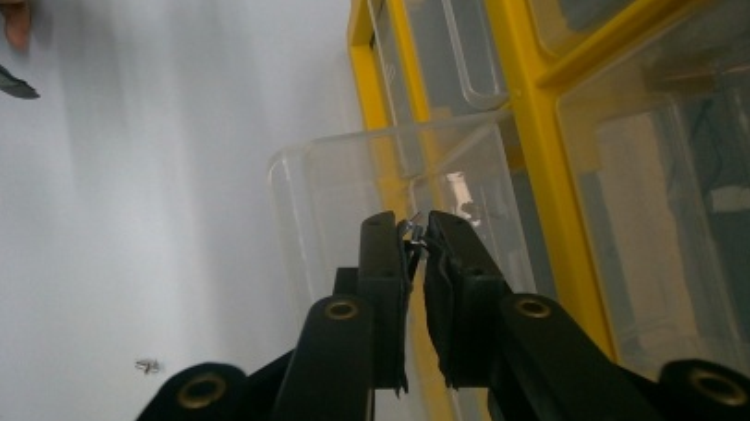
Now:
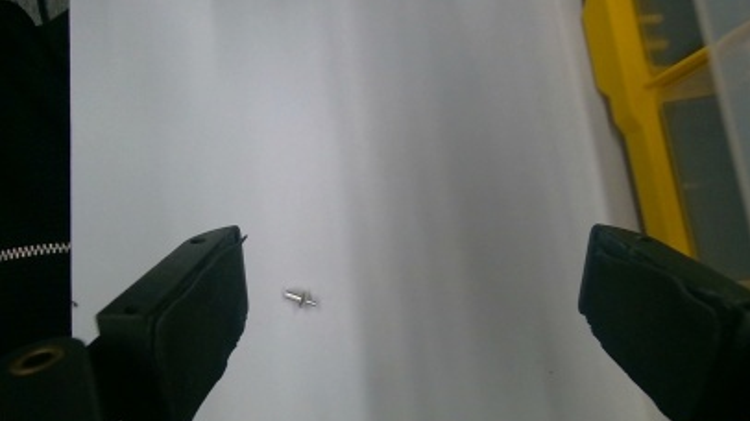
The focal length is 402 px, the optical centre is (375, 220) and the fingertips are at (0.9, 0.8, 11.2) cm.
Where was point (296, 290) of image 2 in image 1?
[143, 361]
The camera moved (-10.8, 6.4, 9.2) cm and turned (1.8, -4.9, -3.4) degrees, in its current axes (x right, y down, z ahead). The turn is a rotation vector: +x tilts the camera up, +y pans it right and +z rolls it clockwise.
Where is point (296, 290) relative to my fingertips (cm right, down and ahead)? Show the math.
Same point in image 1: (143, 361)
Lens distortion: small
Corrected for the turn = (143, 361) rotated by (-1.8, 4.9, 3.4) degrees = (177, 356)
Disparity in x = 177 − 296 = -119 px
Pixels from centre = 177 − 375 = -198 px
Depth = (focal length × move right − pixels from centre × move ahead) / disparity = (402 × (-10.8) − (-198) × 9.2) / (-119) = (-4341.6 − (-1821.6)) / (-119) = -2520 / (-119) = 21.2 cm
Right of the camera = (x − centre x) × depth / focal length = (296 − 375) × 21.2 / 402 = -4.2 cm
Down from the camera = (y − centre y) × depth / focal length = (290 − 220) × 21.2 / 402 = 3.7 cm
Offset = (right, down, depth) − fingertips = (-4.2, 3.7, 21.2) − (0.9, 0.8, 11.2) = (-5.1, 2.9, 10.0) cm
If I closed now, would that point be between the fingertips? no
